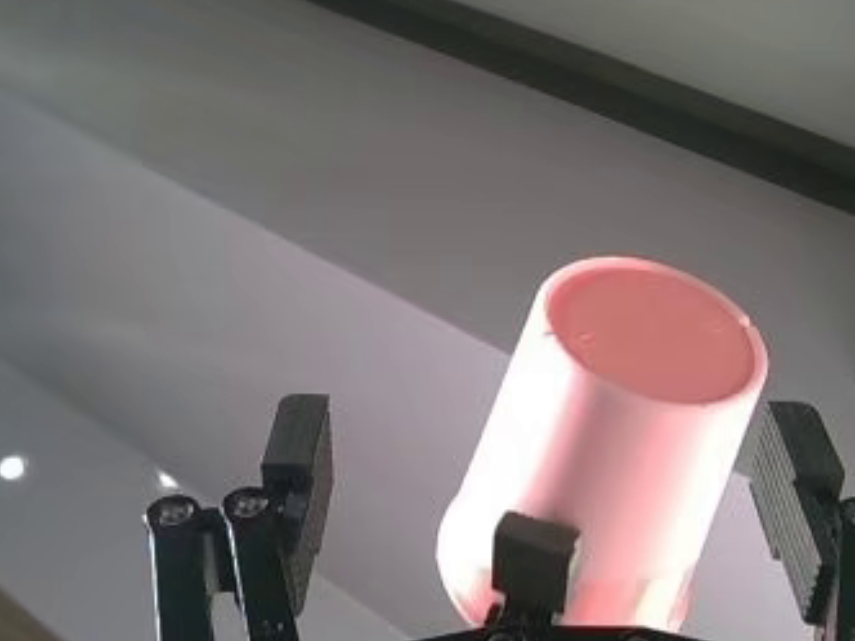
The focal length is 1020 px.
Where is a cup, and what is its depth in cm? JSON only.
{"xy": [624, 431], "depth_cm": 21.2}
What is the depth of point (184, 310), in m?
1.065
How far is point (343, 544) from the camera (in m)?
1.148
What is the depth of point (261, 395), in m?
1.067
